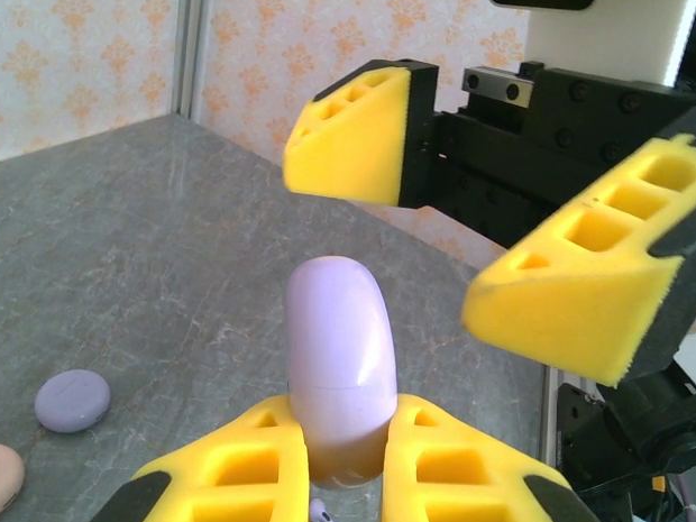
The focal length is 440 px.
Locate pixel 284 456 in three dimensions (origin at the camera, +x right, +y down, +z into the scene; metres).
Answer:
(-0.010, 0.030, 0.066)

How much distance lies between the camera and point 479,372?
1.688 feet

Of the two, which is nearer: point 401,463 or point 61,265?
point 401,463

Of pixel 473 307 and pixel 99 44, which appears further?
pixel 99 44

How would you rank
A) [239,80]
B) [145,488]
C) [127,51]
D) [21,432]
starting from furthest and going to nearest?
[239,80], [127,51], [21,432], [145,488]

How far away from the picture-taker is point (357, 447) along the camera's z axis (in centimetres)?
7.5

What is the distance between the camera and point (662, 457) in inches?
14.10

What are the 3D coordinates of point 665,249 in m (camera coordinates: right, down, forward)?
(0.059, -0.002, 0.083)

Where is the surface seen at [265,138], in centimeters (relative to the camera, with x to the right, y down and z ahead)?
(-14.9, -22.1, 79.5)

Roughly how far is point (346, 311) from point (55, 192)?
1.871 ft

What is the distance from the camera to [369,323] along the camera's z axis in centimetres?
8.0

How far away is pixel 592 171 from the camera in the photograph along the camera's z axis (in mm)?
143

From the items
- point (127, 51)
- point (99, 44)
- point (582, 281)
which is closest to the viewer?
point (582, 281)

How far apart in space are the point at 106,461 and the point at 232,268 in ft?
0.810

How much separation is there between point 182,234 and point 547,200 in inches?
18.22

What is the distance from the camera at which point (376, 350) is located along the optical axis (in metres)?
0.078

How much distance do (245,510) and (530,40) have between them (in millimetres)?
172

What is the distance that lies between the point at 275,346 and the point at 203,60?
22.42 inches

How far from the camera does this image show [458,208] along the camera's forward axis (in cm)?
19.7

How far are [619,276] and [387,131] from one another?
11.1 centimetres

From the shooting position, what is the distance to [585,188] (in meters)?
0.146

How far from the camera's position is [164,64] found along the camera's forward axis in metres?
0.742

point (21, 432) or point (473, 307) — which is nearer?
point (473, 307)
